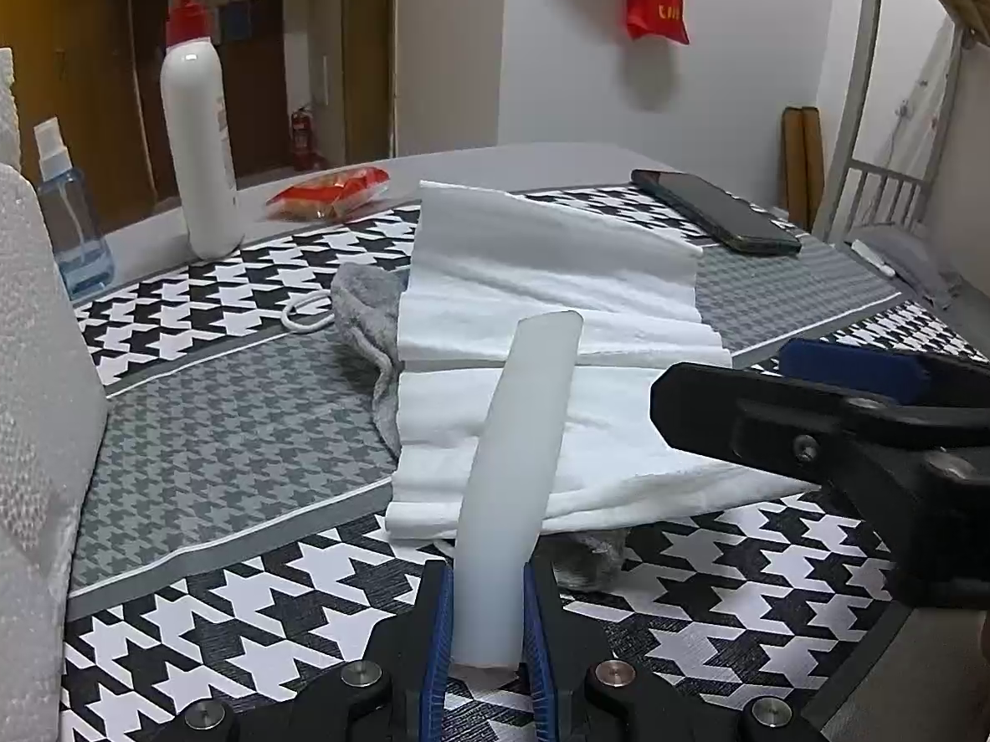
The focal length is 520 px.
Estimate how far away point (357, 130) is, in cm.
229.7
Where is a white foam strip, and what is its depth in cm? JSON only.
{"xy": [524, 445], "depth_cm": 13.4}
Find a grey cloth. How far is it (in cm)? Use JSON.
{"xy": [361, 315], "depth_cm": 17.9}
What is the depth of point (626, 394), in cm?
16.1
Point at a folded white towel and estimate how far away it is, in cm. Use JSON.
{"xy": [635, 417], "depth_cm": 15.6}
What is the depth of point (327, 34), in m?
2.139
